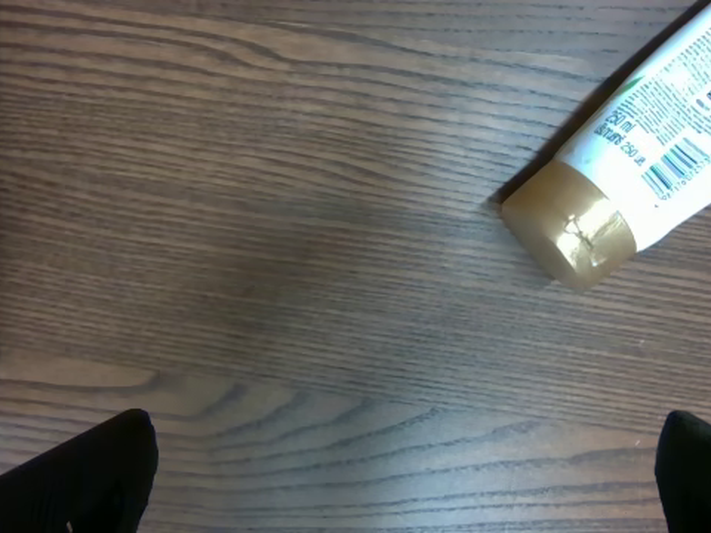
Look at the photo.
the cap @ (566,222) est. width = 0.045 m.
